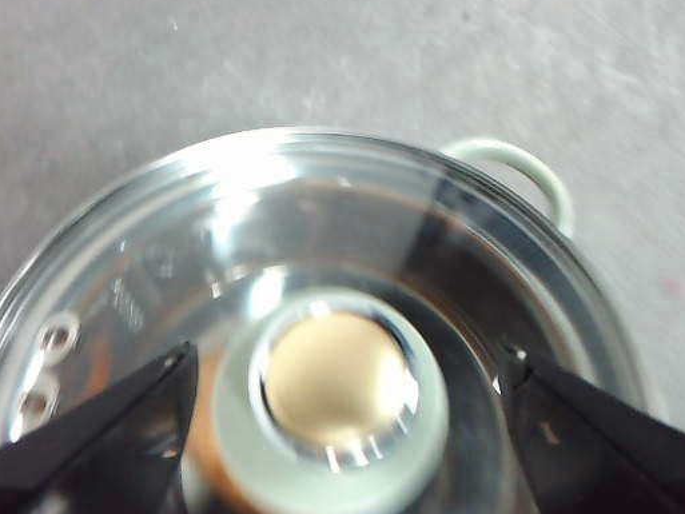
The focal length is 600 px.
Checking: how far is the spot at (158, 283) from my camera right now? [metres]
Estimated at 0.249m.
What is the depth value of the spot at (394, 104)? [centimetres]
Maybe 44.5cm.
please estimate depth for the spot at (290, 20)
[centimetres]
I'd say 47.2cm.
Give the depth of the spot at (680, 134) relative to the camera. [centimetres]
44.8cm or so.
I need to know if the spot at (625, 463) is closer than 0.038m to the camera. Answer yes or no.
no
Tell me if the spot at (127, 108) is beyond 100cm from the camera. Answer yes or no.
no
